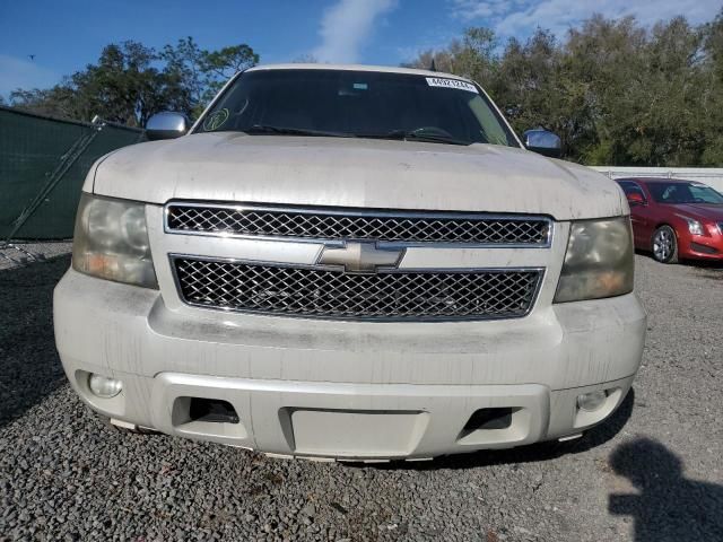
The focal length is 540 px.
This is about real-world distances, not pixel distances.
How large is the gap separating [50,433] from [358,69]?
2.61m

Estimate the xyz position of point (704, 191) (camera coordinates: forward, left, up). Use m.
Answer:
(10.41, -6.56, 1.52)

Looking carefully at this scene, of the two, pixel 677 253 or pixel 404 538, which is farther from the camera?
pixel 677 253

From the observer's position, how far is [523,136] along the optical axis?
3.46 metres

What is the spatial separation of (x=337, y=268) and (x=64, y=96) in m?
47.4

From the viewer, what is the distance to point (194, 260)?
1.79 metres

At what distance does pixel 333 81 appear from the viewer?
10.5 ft

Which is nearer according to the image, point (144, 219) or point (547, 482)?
point (144, 219)

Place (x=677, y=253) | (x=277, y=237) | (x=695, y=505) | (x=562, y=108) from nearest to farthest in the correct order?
(x=277, y=237) < (x=695, y=505) < (x=677, y=253) < (x=562, y=108)

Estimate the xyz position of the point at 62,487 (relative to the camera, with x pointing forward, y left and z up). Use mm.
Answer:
(2146, 1179, -853)

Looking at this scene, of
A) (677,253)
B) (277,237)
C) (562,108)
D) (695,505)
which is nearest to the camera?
(277,237)

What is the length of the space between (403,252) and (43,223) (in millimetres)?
7613

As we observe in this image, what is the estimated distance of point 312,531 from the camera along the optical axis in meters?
2.00

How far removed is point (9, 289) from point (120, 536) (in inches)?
159

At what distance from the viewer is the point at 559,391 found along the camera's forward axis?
182 centimetres

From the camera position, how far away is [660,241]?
9375mm

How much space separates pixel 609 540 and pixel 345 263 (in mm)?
1436

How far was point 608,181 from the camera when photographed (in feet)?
7.14

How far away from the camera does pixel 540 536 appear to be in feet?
6.67

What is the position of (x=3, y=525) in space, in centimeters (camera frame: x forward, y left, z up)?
(190, 125, -89)

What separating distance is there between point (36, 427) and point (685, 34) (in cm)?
3768

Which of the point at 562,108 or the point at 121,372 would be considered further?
the point at 562,108

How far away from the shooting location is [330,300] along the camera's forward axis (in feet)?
5.92
